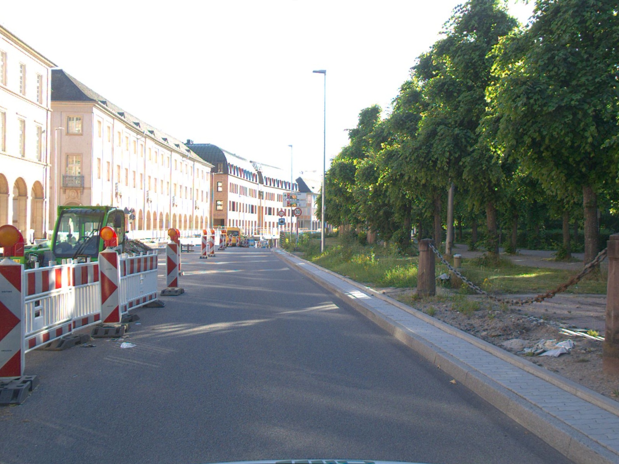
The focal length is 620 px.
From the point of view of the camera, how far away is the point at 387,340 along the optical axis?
8.85m

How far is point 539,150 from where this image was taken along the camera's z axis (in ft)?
56.5

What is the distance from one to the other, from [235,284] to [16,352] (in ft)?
40.0

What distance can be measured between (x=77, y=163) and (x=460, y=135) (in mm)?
55447

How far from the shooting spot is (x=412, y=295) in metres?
11.9

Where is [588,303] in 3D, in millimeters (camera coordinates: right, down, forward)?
(5138, 1253, 11672)

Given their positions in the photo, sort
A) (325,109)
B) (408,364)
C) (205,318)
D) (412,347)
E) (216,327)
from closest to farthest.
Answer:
(408,364) → (412,347) → (216,327) → (205,318) → (325,109)

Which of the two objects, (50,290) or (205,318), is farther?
(205,318)

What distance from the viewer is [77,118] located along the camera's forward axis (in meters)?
60.6

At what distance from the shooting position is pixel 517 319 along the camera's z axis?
8.63m

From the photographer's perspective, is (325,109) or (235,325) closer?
(235,325)

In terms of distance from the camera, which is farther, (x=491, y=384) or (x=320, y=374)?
(x=320, y=374)

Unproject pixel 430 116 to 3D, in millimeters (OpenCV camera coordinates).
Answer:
(4844, -4429, 25266)

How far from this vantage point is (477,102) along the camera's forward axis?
22424 millimetres

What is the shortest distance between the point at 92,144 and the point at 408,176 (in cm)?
4346

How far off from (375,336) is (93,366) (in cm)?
406

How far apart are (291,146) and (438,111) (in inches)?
1247

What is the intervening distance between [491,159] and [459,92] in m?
3.32

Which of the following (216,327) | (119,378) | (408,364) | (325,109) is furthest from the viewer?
(325,109)

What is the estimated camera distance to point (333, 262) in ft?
76.5

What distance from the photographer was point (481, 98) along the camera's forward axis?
22383 mm

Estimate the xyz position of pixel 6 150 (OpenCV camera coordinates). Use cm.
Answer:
(-2026, -520, 4122)

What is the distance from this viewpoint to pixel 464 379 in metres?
6.46
